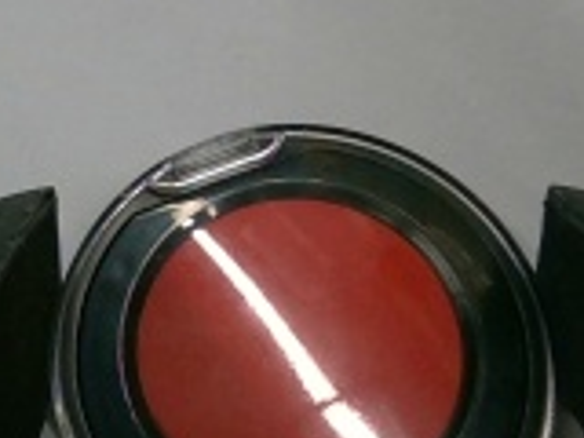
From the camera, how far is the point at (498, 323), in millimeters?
approx. 87 millimeters
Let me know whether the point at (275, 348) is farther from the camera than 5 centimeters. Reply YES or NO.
YES
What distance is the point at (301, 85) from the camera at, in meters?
approx. 0.123 meters
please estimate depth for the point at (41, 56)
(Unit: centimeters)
approx. 12.4 centimeters
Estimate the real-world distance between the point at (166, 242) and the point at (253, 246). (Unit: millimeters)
approx. 10 millimeters
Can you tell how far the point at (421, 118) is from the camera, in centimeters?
approx. 12.1 centimeters
